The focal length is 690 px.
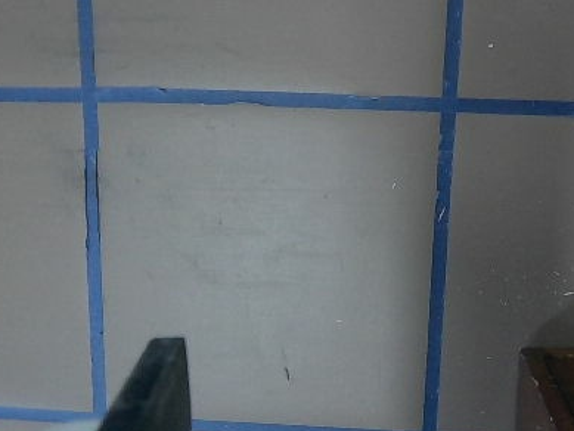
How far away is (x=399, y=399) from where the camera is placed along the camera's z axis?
491 mm

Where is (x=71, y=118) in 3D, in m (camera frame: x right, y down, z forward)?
(-0.145, -0.066, 0.477)

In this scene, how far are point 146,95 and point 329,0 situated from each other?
0.449 feet

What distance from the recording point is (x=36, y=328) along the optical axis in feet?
1.70

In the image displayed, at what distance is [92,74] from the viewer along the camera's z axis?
46.8 cm

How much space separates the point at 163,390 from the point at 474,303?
14.59 inches

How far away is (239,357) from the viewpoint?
19.73 inches

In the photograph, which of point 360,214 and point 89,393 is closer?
point 360,214

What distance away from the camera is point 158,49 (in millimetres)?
458

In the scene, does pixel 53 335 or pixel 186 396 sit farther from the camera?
pixel 53 335

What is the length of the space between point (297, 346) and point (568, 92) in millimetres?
252

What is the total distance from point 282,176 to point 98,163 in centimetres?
12.7

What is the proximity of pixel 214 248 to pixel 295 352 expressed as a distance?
93mm

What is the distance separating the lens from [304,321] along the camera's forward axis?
48.8cm

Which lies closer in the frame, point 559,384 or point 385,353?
point 559,384

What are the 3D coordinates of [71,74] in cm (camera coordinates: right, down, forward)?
(-14.4, -9.5, 47.0)

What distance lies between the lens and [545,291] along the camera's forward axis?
1.504ft

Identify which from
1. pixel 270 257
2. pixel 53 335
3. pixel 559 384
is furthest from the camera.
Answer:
pixel 53 335

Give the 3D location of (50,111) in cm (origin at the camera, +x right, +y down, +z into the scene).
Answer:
(-15.9, -7.1, 47.8)

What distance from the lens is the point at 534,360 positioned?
1.466ft

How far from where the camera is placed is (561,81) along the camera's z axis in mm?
426

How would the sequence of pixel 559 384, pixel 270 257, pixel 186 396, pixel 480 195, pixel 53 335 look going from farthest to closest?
pixel 53 335, pixel 270 257, pixel 480 195, pixel 559 384, pixel 186 396

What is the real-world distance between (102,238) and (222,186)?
0.09m
